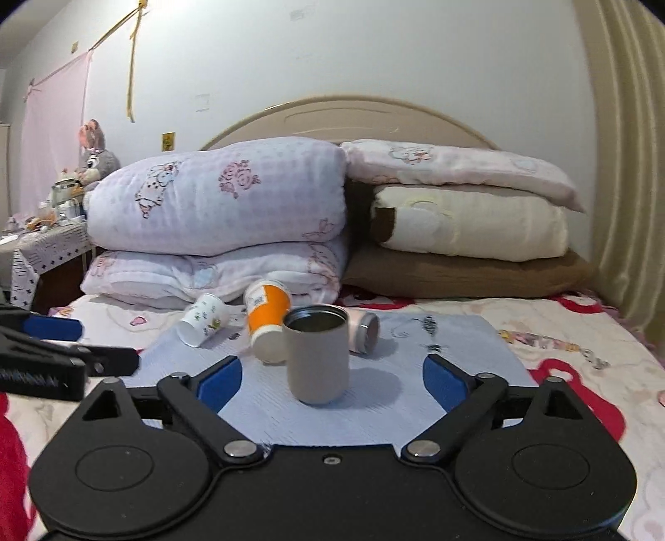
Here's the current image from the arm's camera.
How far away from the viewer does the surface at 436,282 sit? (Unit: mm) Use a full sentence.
Along the camera's viewing axis, the surface at 436,282 is 648 mm out.
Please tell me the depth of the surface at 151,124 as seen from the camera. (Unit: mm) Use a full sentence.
Seen from the camera, the surface at 151,124 lies at a depth of 1101 mm.
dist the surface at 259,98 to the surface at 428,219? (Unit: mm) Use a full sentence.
A string stretched from the surface at 259,98 to the surface at 428,219 would measure 866 mm.
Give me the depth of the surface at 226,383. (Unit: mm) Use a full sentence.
The surface at 226,383 lies at roughly 117 mm from the camera.
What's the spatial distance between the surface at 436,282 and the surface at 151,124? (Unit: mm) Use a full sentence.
The Euclidean distance from the surface at 436,282 to the surface at 151,124 measures 1368 mm.
